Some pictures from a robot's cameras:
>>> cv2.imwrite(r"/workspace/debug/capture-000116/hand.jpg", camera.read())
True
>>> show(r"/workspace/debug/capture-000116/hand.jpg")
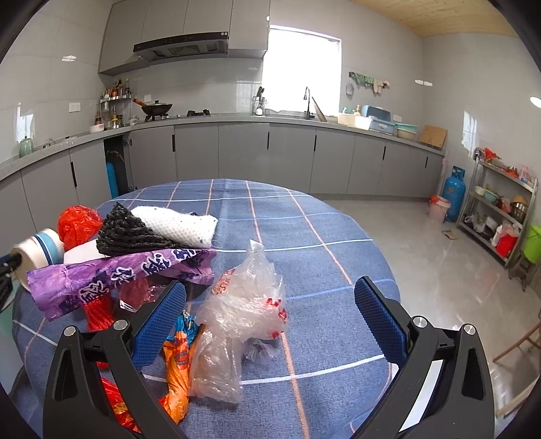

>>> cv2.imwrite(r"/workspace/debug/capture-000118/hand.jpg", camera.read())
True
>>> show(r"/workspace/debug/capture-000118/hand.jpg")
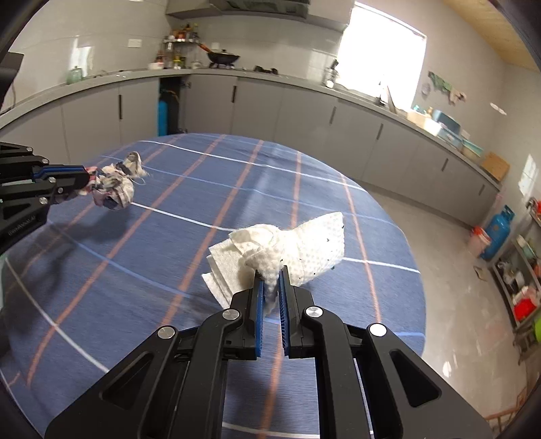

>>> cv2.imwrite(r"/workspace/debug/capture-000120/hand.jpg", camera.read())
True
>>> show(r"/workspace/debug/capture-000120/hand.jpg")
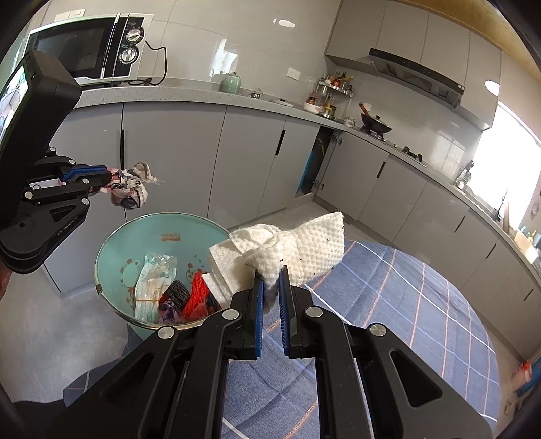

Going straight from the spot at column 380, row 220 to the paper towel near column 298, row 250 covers 1.75 m.
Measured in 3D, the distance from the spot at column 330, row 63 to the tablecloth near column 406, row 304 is 2.45 m.
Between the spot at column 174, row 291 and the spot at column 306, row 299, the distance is 0.32 m.
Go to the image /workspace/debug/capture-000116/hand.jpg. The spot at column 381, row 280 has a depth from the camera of 0.22 m.
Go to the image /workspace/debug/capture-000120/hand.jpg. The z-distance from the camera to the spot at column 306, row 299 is 0.09 m.
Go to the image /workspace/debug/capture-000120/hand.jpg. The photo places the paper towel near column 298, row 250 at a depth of 0.14 m.
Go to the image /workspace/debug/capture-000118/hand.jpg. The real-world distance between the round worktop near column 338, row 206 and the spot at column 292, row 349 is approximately 0.27 m.
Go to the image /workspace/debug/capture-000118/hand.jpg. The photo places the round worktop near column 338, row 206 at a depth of 0.31 m.
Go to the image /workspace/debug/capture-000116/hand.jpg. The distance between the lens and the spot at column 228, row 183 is 0.52 m.
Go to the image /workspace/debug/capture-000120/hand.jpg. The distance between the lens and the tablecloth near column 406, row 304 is 0.28 m.
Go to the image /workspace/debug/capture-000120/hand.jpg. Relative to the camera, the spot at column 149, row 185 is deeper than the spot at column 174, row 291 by 0.32 m.
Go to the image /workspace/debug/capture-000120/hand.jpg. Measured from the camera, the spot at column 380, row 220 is 1.61 m away.
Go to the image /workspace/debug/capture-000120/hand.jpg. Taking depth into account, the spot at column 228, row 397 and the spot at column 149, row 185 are 0.71 m apart.
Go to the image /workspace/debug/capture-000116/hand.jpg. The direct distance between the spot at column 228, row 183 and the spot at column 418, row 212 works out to 2.46 m.
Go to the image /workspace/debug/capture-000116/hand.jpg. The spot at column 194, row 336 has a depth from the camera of 0.14 m.
